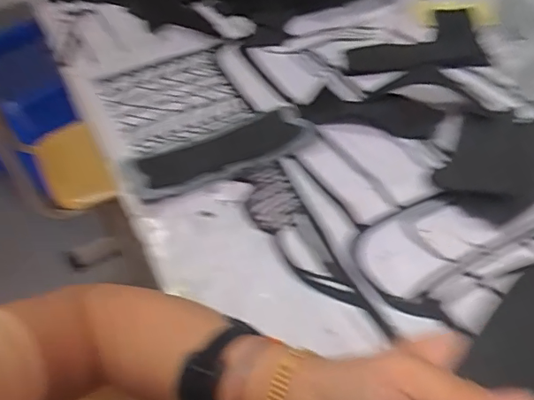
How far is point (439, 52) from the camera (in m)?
0.819
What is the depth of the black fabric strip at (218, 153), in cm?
61.8
